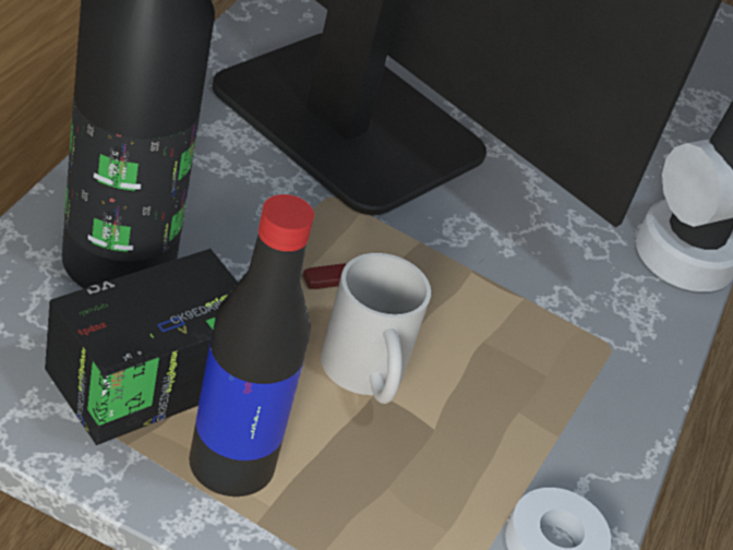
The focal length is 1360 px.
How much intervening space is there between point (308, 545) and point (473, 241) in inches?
14.01

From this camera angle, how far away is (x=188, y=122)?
3.070 ft

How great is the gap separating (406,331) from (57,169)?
34.2 cm

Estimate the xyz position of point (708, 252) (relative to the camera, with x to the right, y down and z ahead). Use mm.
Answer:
(290, -19, 1157)

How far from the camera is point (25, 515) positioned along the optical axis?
1.652m

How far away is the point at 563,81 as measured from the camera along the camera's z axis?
104.1cm

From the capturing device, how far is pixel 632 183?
103.2 centimetres

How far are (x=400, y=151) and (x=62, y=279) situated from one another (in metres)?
0.338

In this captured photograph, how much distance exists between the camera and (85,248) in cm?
99.7

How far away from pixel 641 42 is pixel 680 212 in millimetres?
209

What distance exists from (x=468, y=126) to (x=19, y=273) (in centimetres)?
46.0

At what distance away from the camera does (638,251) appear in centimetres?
118.7

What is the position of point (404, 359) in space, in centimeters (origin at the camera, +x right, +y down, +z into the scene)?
(2.7, 6.2, 99.6)

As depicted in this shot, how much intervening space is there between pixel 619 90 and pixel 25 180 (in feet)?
2.679

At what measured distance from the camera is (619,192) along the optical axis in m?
1.045

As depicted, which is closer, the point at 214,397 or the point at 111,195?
the point at 214,397

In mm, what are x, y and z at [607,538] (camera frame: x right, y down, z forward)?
(164, 180, 932)

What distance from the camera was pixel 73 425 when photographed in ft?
3.054

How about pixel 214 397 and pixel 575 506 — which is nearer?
pixel 214 397

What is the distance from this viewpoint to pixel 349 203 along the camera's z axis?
3.776 ft
